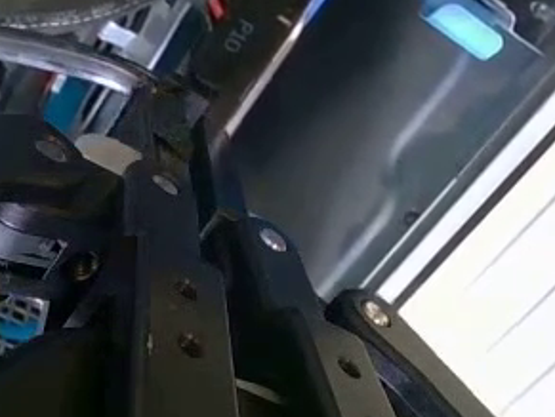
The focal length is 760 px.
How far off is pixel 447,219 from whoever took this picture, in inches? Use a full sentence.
Pixel 447,219 is at a depth of 6.7in.
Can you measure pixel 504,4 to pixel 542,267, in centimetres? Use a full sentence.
The Euclidean distance from pixel 504,4 to pixel 542,267 measures 27.1cm.
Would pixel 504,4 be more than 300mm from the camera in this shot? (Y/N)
N
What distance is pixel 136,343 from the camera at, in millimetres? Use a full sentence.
Relative to the camera, pixel 136,343 sits at a depth of 79mm.
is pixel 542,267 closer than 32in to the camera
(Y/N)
Y
